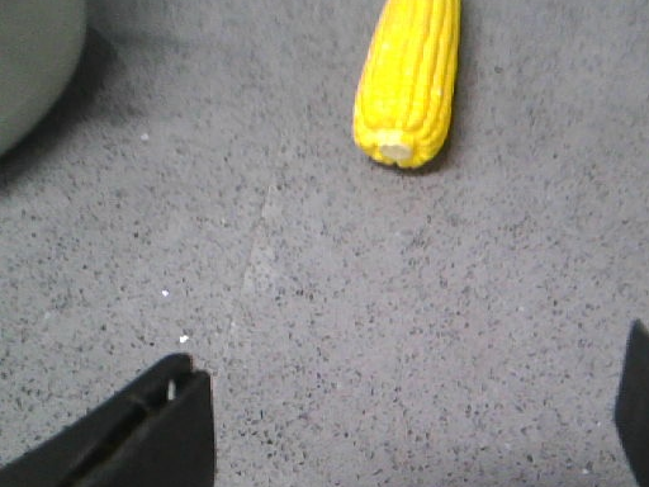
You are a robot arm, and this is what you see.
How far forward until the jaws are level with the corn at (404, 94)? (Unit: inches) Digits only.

9

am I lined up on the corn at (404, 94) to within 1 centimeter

no

